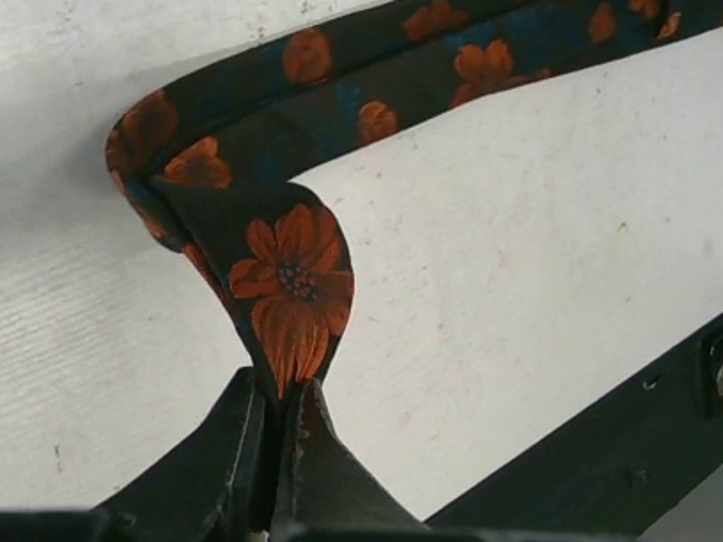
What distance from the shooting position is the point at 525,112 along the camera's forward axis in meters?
0.374

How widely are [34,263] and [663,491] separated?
0.477 meters

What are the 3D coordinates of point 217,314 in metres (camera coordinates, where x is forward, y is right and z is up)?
(0.289, -0.061, -0.018)

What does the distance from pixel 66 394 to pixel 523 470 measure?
0.283 m

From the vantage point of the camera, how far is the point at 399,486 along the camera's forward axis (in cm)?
37.0

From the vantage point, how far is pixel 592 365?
0.450m

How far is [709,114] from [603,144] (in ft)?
0.348

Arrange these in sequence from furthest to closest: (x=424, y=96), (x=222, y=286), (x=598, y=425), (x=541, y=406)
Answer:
1. (x=598, y=425)
2. (x=541, y=406)
3. (x=424, y=96)
4. (x=222, y=286)

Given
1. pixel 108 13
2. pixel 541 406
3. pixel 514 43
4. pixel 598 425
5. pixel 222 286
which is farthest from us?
pixel 598 425

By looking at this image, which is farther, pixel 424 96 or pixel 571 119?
pixel 571 119

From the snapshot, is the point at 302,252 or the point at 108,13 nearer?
the point at 302,252

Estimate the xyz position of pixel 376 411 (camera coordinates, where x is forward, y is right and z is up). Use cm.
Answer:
(35.0, 0.7, -7.1)

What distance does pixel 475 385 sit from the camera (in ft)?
1.279

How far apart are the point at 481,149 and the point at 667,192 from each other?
6.58 inches

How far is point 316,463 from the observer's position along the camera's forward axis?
9.3 cm

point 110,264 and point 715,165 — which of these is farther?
point 715,165

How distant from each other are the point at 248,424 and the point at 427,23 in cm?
25.8

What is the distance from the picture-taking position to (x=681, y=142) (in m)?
0.459

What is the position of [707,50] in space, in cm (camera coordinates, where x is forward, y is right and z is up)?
(45.7, 21.4, 13.6)

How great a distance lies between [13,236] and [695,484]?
530mm

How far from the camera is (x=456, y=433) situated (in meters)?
0.388

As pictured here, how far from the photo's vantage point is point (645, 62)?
0.424m

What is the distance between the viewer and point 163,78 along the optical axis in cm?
26.0
